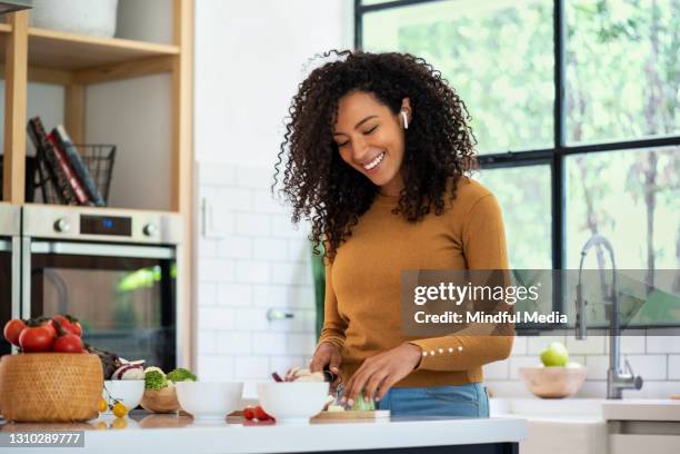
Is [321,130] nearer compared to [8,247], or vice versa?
[321,130]

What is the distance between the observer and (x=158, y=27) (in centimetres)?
511

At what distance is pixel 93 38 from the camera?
481 cm

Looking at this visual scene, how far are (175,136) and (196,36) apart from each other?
0.41 metres

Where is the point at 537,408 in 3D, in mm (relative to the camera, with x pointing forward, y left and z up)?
(4688, -723, -666)

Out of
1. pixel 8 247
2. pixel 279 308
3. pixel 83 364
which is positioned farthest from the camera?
pixel 279 308

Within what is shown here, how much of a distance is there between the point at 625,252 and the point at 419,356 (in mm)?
2602

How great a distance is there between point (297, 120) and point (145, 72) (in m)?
2.34

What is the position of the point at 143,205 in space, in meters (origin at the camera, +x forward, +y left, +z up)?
(5.08, 0.78, 0.09)

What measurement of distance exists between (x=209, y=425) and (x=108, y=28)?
125 inches

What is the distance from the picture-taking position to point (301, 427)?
6.33 feet

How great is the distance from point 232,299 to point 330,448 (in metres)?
3.14

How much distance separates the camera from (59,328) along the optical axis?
7.12 ft

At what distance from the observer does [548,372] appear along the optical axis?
4.71m

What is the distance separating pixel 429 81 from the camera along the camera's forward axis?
111 inches

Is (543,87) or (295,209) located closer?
(295,209)

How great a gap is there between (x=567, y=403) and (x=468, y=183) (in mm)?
2114

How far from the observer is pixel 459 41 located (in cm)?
545

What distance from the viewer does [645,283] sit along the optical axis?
477 cm

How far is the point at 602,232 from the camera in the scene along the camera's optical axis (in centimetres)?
492

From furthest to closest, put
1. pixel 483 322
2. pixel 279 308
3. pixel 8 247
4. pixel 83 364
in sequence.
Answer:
pixel 279 308, pixel 8 247, pixel 483 322, pixel 83 364

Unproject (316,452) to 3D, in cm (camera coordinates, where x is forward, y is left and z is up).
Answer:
(197, 4, -35)

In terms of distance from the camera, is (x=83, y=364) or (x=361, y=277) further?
(x=361, y=277)
